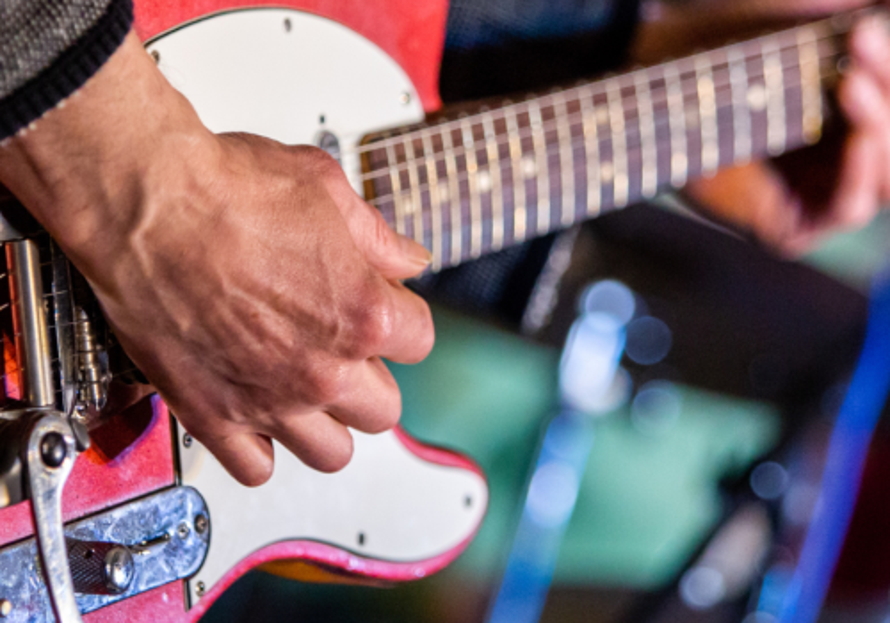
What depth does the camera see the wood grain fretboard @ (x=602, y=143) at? Its depth is about 26.2 inches.
